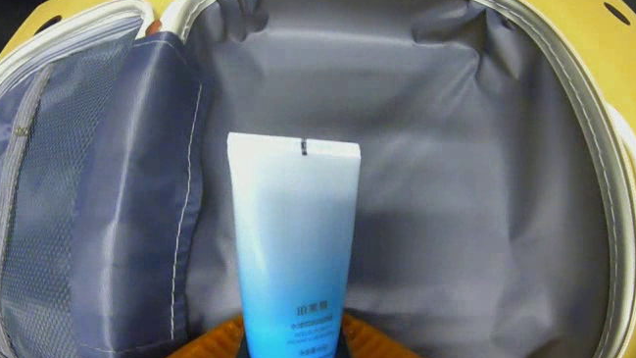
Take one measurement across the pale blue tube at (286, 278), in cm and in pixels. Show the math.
Real span ≈ 3.2 cm
Edge pixels: (239, 274), (346, 284)
Span in the image = √((346 - 239)² + (284 - 274)²) = 107 px
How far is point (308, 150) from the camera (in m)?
0.074
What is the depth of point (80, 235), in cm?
8.9
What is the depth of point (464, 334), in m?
0.115
